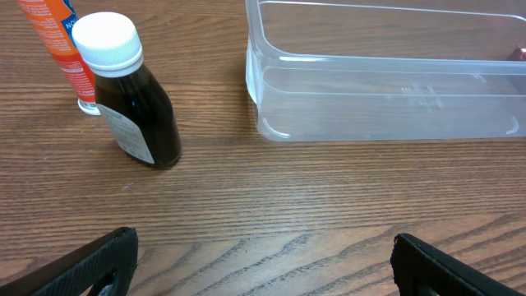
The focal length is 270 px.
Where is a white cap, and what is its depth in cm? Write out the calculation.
Position in the image: (104, 32)
Edge pixels: (81, 54), (137, 33)
Size in the image = √((137 - 81)² + (54 - 33)²) = 60 px
Actual size ≈ 2.9 cm
Depth = focal length × actual size / size in the image = 270 × 2.9 / 60 = 13.1 cm
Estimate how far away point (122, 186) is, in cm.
20.2
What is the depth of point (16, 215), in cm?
18.2
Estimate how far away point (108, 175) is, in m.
0.21
